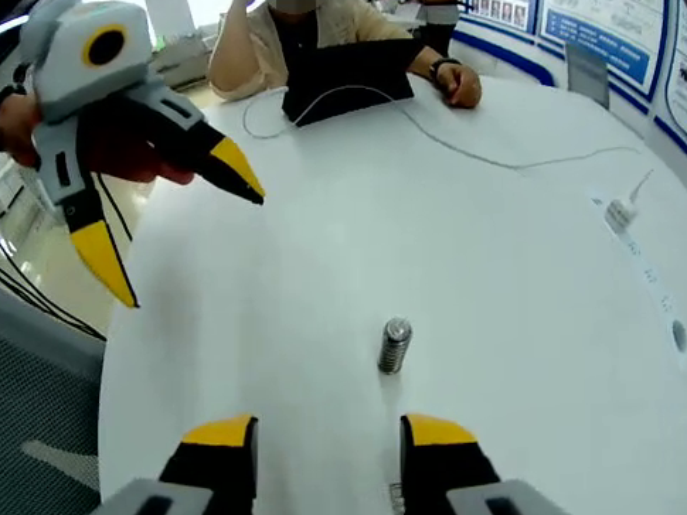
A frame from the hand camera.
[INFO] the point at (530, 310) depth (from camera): 0.205 meters
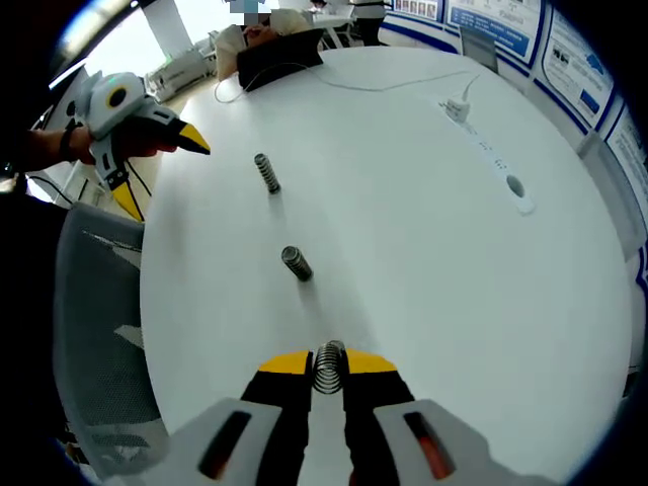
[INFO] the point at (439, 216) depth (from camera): 0.216 meters
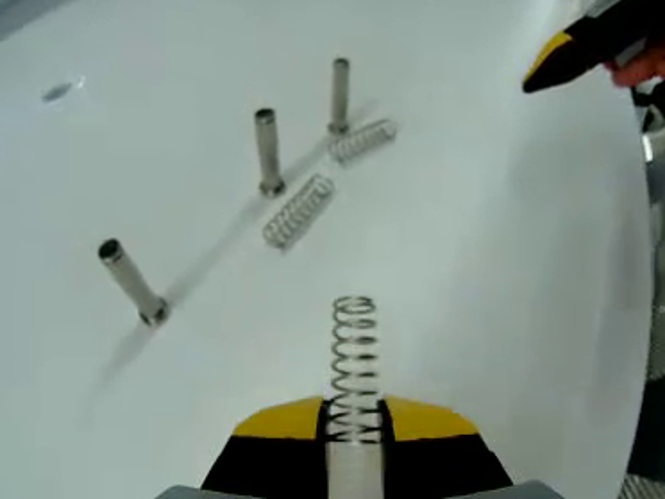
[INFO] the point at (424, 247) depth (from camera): 0.216 meters
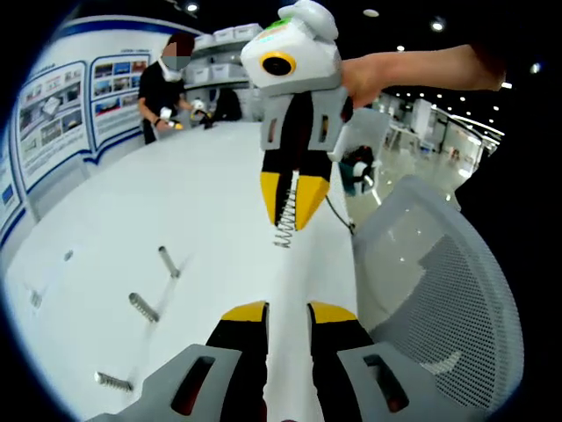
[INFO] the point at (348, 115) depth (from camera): 0.142 meters
